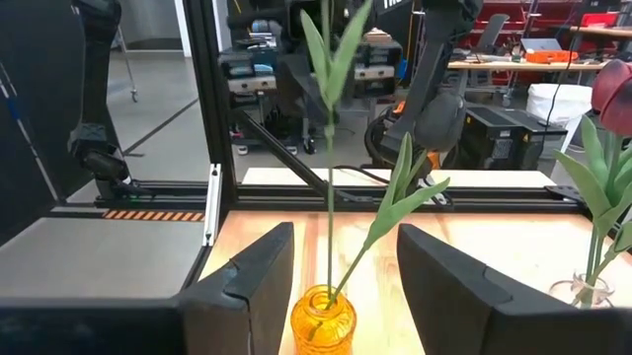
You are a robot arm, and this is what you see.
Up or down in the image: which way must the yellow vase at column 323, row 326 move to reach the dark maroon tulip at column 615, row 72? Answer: up
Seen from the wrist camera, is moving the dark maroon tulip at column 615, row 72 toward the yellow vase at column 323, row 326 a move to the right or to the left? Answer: left
